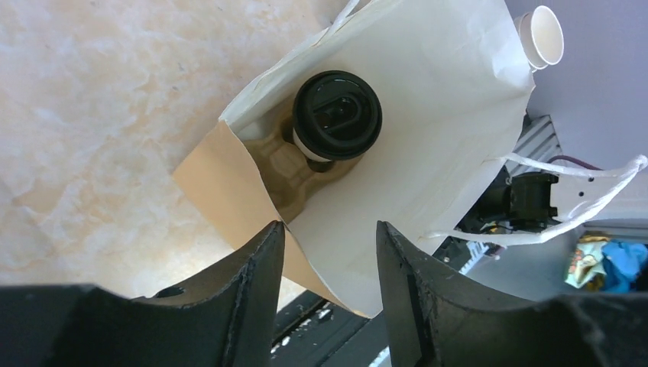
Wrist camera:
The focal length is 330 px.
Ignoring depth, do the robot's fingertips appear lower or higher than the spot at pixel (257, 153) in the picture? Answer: lower
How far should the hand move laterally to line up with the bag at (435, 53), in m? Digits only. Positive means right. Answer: 0.090
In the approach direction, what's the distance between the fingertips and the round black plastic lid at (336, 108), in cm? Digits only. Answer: 17.4
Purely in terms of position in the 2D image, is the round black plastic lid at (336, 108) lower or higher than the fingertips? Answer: higher
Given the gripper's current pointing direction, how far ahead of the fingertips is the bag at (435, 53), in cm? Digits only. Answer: 18.4
